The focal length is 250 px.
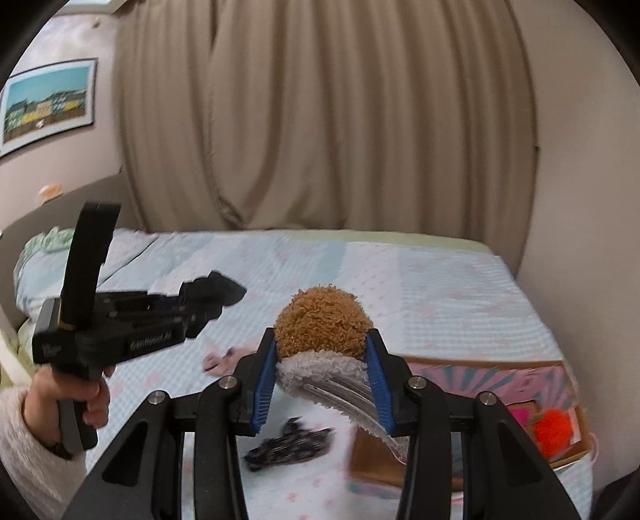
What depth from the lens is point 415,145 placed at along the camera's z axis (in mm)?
786

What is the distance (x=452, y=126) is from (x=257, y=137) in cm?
76.2

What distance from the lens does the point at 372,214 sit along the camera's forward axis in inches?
38.19

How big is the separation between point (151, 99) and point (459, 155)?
1.548 metres

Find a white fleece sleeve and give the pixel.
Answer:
(24,452)

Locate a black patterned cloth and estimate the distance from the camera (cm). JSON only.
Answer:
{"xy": [290, 446], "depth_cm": 26.0}

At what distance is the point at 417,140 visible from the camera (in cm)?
77.6

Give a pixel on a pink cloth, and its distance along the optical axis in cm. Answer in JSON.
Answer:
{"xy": [224, 358], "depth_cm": 40.6}

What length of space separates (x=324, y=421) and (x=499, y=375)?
266 mm

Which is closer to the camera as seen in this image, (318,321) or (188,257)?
(318,321)

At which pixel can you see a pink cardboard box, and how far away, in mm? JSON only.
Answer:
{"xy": [500, 376], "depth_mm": 255}

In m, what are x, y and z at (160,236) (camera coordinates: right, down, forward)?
(-0.844, -0.197, 1.098)

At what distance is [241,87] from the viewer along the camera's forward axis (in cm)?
74.3

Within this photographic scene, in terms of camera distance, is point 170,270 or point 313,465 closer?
point 313,465

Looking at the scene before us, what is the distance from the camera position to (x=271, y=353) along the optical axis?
0.341ft

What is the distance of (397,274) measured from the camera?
2.147 ft

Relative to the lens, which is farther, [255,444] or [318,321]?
[255,444]

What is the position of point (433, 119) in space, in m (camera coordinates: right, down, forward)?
(0.429, -0.585, 0.724)

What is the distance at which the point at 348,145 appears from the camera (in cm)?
86.2

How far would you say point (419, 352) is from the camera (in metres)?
0.421

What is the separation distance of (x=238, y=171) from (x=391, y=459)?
3.415 feet
